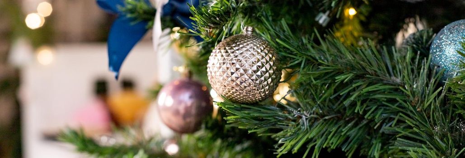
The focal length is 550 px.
The span of the glossy pink ornament seen at <184, 105> from edge to edge is 6.7 cm.
The 3D distance between the glossy pink ornament seen at <184, 105> and the faceted ornament ball seen at <244, 68> comes to 17.7 cm.
The width across the faceted ornament ball seen at <244, 68> works out to 7.0 cm.
